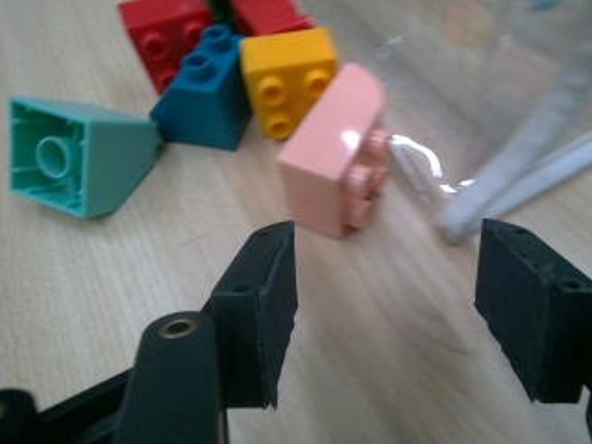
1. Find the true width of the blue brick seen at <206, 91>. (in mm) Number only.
29
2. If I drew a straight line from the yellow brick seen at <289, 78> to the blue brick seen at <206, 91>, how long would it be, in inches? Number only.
1.1
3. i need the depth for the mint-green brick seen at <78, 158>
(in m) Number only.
0.131
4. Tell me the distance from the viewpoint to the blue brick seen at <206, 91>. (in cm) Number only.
13.4
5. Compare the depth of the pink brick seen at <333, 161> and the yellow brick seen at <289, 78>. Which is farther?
yellow brick
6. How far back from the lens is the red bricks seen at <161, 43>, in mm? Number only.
153
